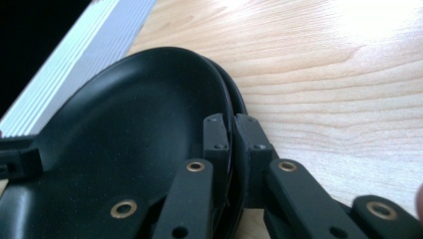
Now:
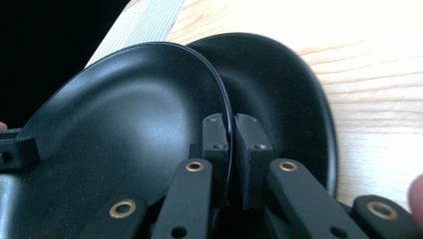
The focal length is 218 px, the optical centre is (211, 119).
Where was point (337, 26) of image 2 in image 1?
[280, 52]
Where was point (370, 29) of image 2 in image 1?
[304, 58]
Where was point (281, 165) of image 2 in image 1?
on the gripper
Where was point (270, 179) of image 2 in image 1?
on the gripper
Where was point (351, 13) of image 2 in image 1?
[292, 41]
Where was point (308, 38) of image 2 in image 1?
[257, 59]
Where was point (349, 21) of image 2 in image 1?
[290, 49]
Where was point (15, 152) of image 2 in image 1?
moved
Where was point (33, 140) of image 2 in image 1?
moved
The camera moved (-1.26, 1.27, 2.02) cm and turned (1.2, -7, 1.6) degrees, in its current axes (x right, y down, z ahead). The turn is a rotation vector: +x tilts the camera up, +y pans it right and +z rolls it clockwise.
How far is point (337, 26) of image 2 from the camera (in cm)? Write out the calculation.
Match in image 1: (280, 52)
Lens distortion: small
Corrected for the turn = (280, 52) rotated by (-1.2, 7, -1.6) degrees = (308, 52)
Parallax in x = 308 - 337 = -29 px
Pixels from centre = 308 - 211 = 97 px
Depth = (focal length * move right - pixels from centre * move ahead) / parallax = (218 * (-1.26) - 97 * 2.02) / (-29) = (-274.68 - 195.94) / (-29) = -470.62 / (-29) = 16.2 cm
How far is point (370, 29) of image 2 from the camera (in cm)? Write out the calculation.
Match in image 1: (304, 58)
Lens distortion: small
Corrected for the turn = (304, 58) rotated by (-1.2, 7, -1.6) degrees = (335, 56)
Parallax in x = 335 - 370 = -35 px
Pixels from centre = 335 - 211 = 124 px
Depth = (focal length * move right - pixels from centre * move ahead) / parallax = (218 * (-1.26) - 124 * 2.02) / (-35) = (-274.68 - 250.48) / (-35) = -525.16 / (-35) = 15.0 cm
